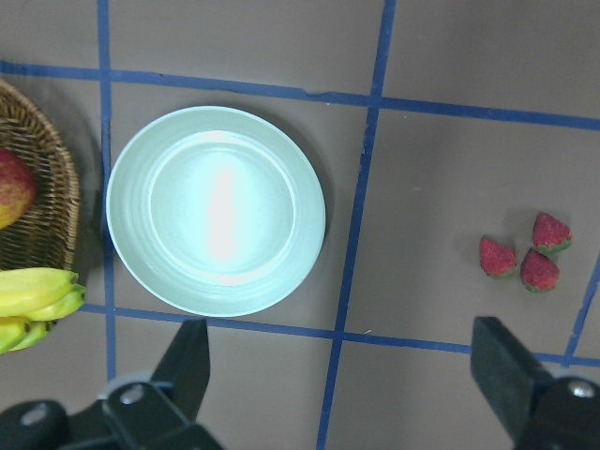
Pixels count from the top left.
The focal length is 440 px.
the strawberry located at (497, 257) distance along gripper axis (metres) = 0.240
the strawberry located at (497, 257) left or right of hand = right
